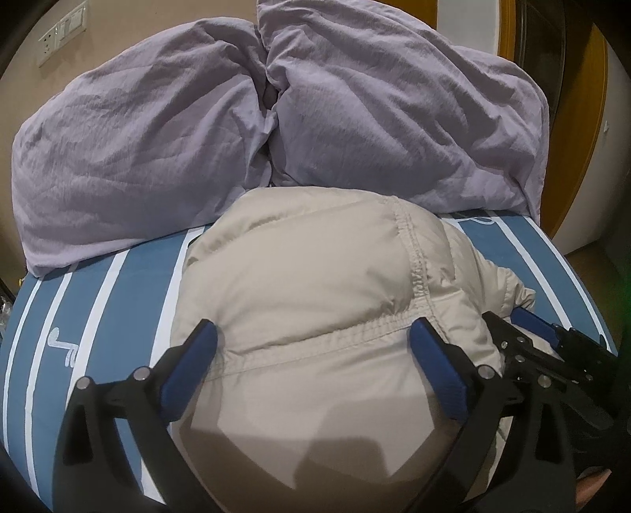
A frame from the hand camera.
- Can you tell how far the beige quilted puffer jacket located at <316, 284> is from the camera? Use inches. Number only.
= 4.6
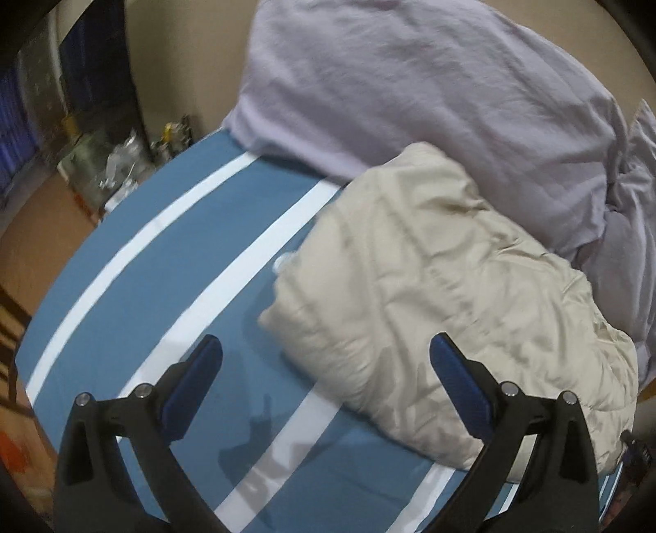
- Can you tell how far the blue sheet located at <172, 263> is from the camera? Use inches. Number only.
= 9.1
